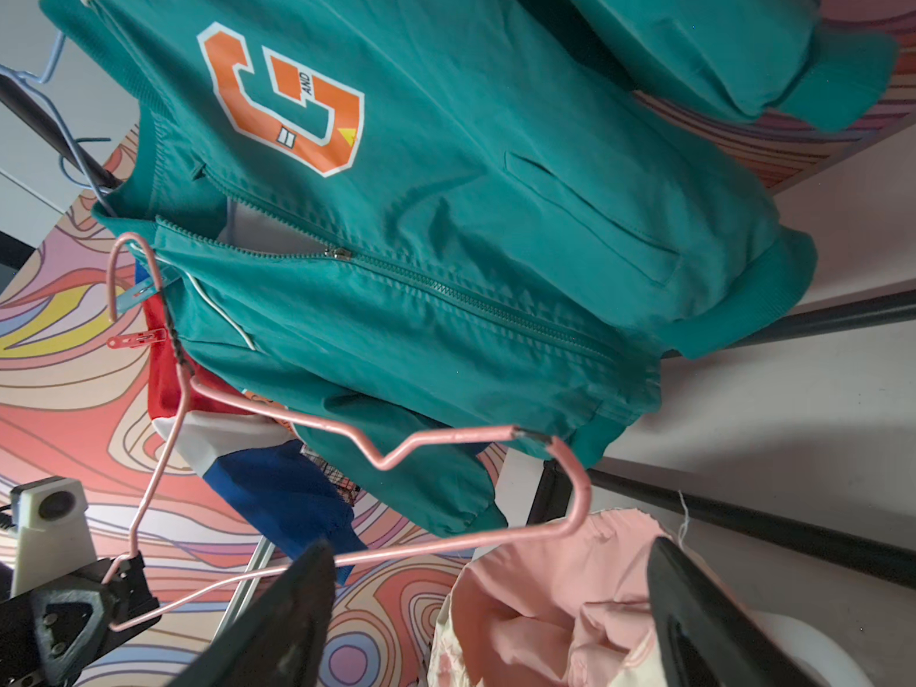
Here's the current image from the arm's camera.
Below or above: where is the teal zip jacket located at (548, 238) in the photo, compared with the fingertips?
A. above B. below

A.

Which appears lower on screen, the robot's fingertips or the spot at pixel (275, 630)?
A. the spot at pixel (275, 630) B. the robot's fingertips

A.

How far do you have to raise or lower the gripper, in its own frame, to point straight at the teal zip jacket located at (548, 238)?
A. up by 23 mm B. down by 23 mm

A.

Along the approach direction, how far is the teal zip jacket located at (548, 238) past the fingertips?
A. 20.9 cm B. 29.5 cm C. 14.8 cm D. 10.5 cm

A.

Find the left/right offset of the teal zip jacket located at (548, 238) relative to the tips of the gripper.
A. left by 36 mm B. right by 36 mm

B.

